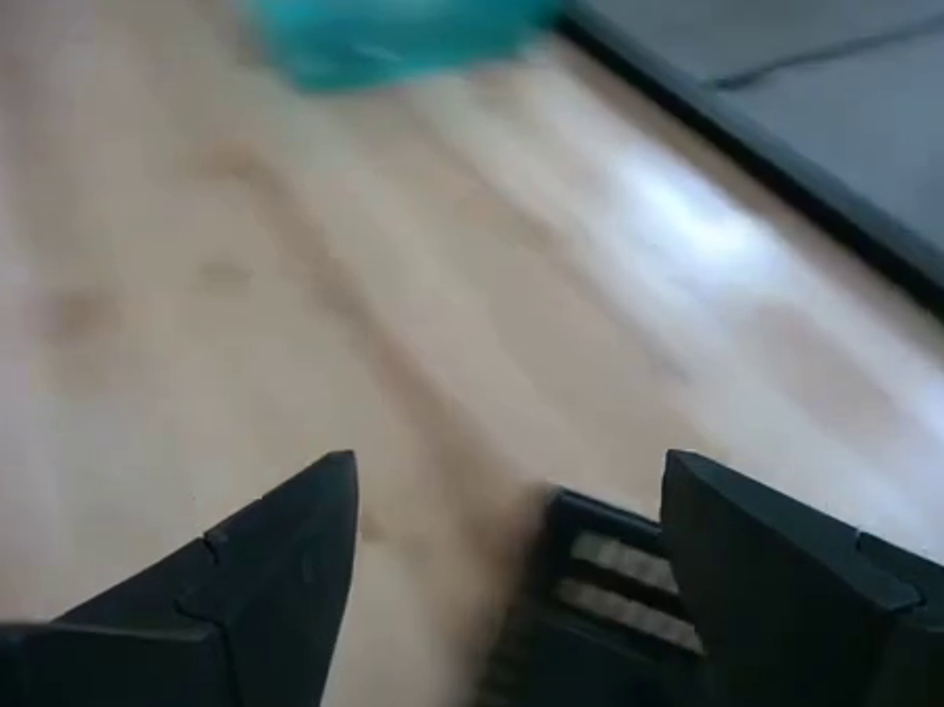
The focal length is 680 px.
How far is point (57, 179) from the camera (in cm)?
34.8
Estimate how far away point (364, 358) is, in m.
0.285
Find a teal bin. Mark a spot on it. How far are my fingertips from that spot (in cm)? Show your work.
Where the fingertips would meet: pixel (523, 484), depth ≈ 10.9 cm
Teal bin: pixel (344, 42), depth ≈ 39.3 cm
Ahead = object depth − fingertip depth = 39.3 − 10.9 = 28.4 cm
Right of the fingertips ≈ -7.6 cm
Down from the fingertips ≈ -20.8 cm
Distance = √(ahead² + right² + down²) = √(28.4² + (-7.6)² + (-20.8)²) = 36.0 cm
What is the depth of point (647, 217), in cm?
35.2
